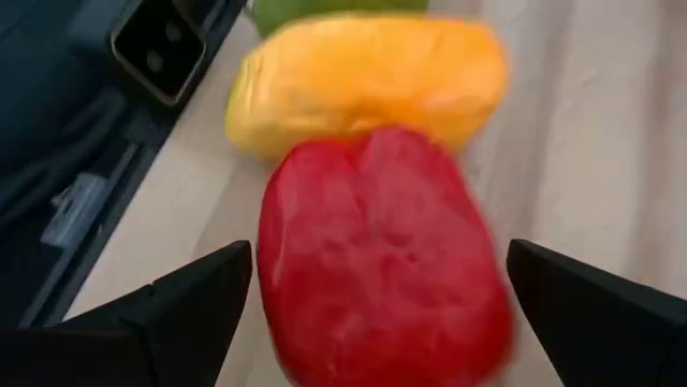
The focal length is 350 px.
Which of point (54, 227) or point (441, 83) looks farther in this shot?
point (54, 227)

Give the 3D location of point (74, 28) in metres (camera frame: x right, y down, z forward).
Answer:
(-0.113, -0.069, 0.143)

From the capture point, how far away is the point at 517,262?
0.328 feet

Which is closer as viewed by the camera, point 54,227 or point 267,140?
point 267,140

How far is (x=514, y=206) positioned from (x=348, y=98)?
8.6 centimetres

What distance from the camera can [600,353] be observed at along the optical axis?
0.072m

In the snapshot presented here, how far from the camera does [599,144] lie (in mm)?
155

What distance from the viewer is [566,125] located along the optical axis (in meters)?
0.160

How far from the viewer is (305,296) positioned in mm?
88

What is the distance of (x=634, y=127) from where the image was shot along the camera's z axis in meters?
0.156

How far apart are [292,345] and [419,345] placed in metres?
0.031

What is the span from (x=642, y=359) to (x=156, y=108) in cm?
19.9

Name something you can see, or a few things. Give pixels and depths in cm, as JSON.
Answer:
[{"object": "glossy red bell pepper", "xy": [375, 253], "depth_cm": 8.9}]

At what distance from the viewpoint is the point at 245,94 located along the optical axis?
5.39 inches

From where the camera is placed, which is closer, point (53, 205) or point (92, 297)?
point (92, 297)

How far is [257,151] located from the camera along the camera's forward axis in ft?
0.480

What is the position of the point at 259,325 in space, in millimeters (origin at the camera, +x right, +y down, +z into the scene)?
(-35, 54, 143)

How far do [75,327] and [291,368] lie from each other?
0.158 feet
